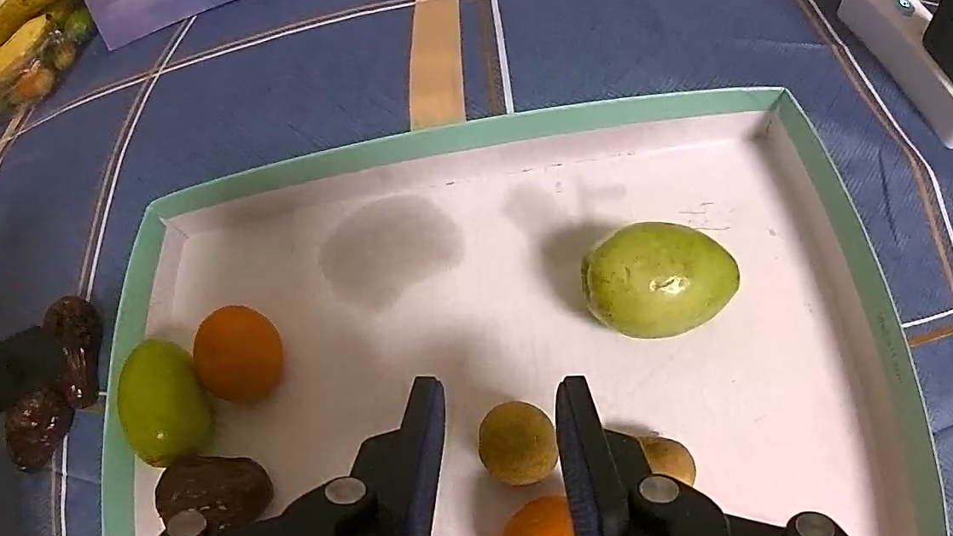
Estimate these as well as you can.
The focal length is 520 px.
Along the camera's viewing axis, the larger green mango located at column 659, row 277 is 15.5 centimetres out.
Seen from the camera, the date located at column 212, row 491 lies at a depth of 14.7 centimetres.
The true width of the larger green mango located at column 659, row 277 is 3.8 centimetres.
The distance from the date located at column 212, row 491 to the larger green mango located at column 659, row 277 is 16.4 centimetres.
